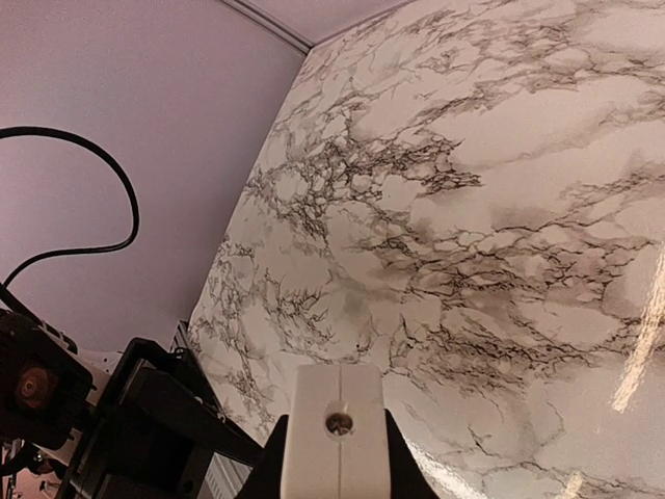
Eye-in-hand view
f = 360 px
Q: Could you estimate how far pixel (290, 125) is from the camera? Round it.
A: around 66cm
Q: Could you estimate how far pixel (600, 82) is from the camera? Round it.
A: around 21cm
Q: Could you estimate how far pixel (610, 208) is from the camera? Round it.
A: around 19cm
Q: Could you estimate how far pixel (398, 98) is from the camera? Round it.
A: around 42cm
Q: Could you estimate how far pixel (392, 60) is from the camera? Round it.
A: around 46cm
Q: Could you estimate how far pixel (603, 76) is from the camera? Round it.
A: around 21cm
